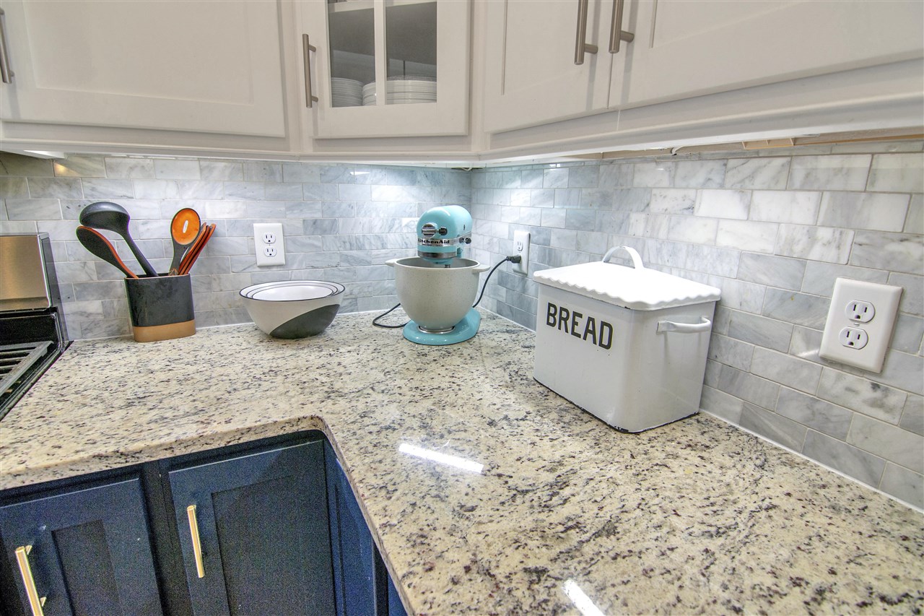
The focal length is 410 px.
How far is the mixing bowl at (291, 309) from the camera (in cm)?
114.4
